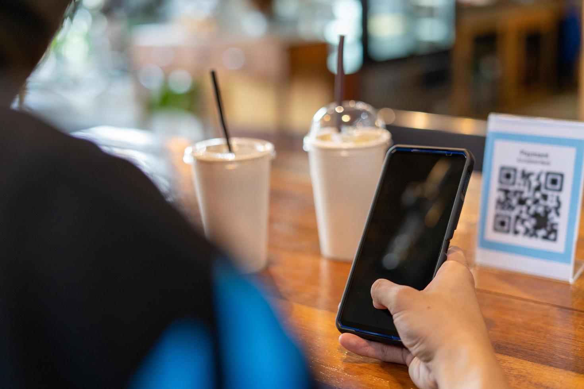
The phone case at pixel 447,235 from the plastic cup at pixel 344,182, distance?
Measured in 3D, the distance from the phone case at pixel 447,235 to the plastic cup at pixel 344,182 is 161 mm.
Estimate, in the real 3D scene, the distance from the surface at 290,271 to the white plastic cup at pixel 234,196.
The distance separating the surface at 290,271 and the white plastic cup at pixel 234,196 is roughly 100 mm.
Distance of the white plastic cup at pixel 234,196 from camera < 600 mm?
no
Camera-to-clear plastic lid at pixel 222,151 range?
The picture puts the clear plastic lid at pixel 222,151 at a depth of 850 mm.
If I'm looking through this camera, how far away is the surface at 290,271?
The surface at 290,271 appears at a camera distance of 855 mm.
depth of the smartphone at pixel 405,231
The smartphone at pixel 405,231 is at a depth of 749 mm.
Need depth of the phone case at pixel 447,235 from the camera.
Looking through the camera, the phone case at pixel 447,235 is about 714 mm away.
